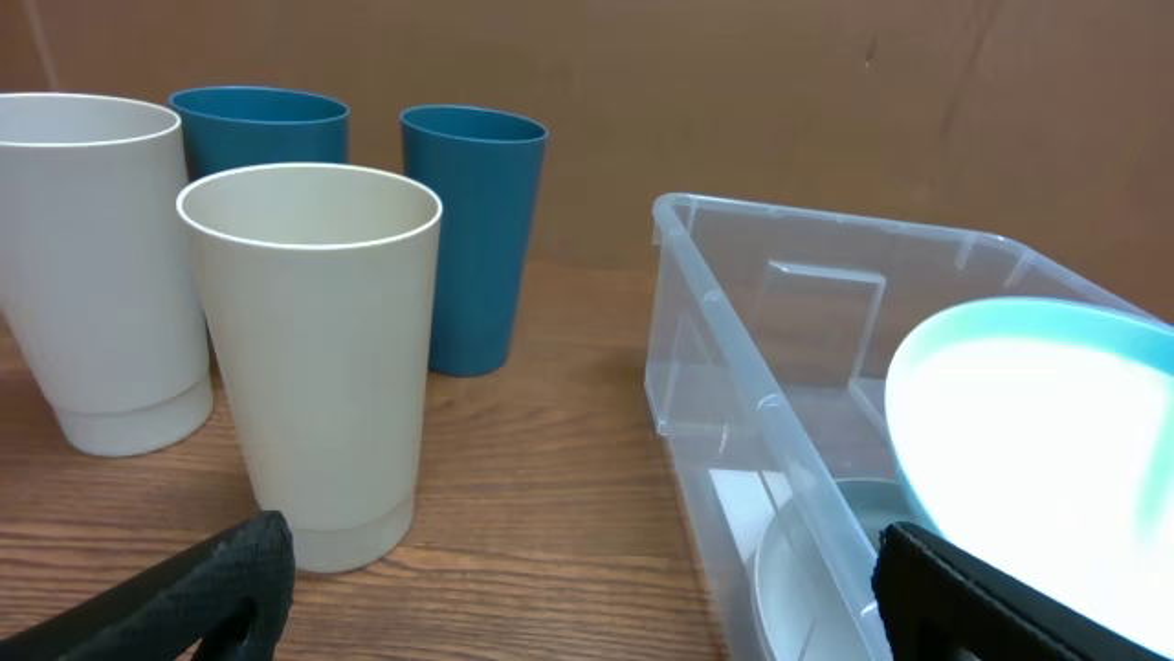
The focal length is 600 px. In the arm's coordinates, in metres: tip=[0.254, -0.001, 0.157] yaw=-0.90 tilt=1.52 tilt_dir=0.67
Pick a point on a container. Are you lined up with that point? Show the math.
Container: pixel (797, 287)
Spot straight below the gripper: below the image
Offset right in the image ≈ 0.164 m
Offset up in the image ≈ 0.327 m
Image right, in the arm's axes = (cos(yaw), sin(yaw)) = (cos(-0.90), sin(-0.90)) = (0.622, -0.783)
Image up, in the arm's axes = (-sin(yaw), cos(yaw)) = (0.783, 0.622)
Move = offset right × image right + offset up × image up = 0.164 × (0.622, -0.783) + 0.327 × (0.783, 0.622) = (0.358, 0.075) m
New position = tip + move = (0.254, -0.001) + (0.358, 0.075) = (0.612, 0.074) m
Length of the move = √(0.358² + 0.075²) = 0.366 m
Lined up (within 0.02 m)? 0.366 ≥ 0.02, so no
